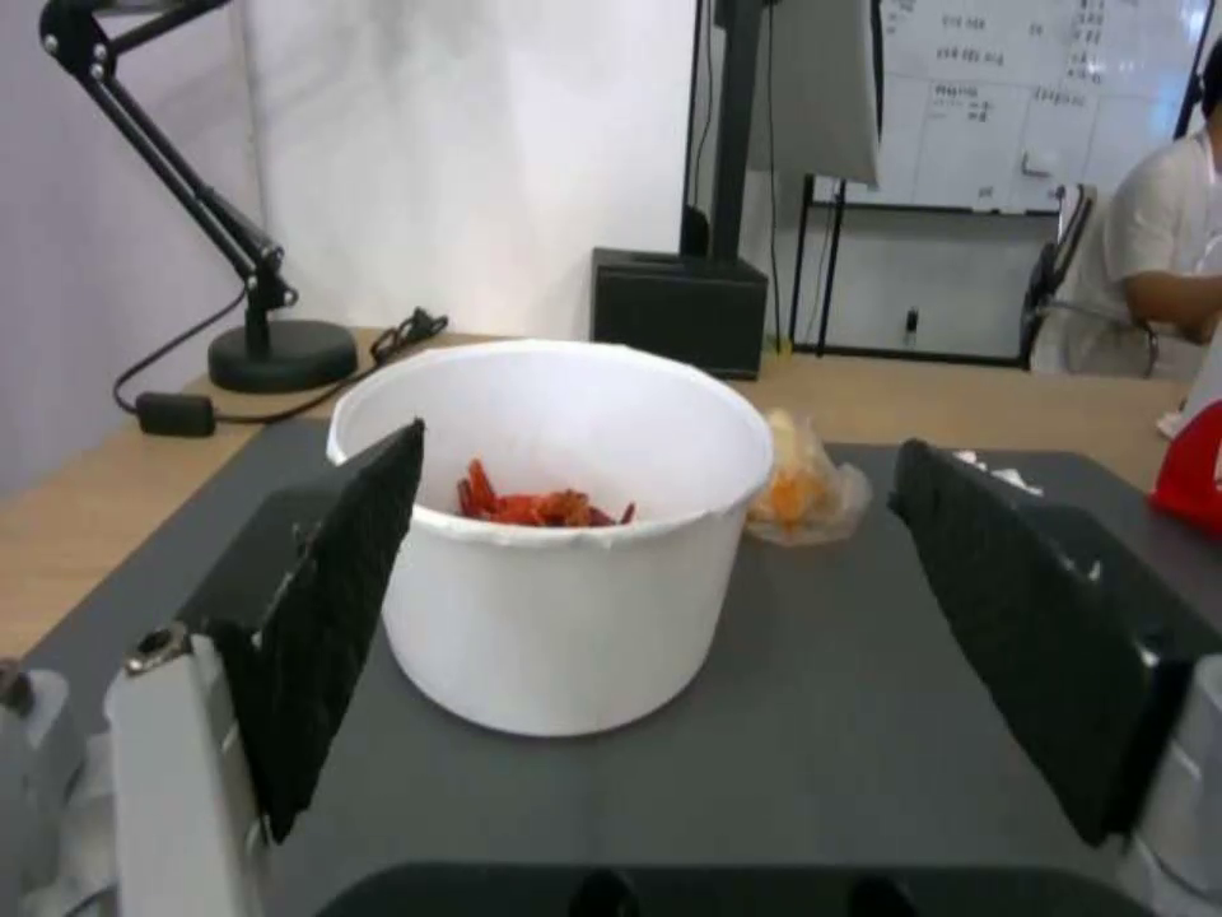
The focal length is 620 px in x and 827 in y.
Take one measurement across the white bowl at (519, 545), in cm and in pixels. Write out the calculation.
Actual span ≈ 21.6 cm
Opposite edges: (467, 717), (582, 344)
Span in the image = √((582 − 467)² + (717 − 344)²) = 390 px
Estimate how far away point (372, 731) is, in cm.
28.2
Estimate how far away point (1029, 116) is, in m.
2.612
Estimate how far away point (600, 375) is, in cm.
42.9
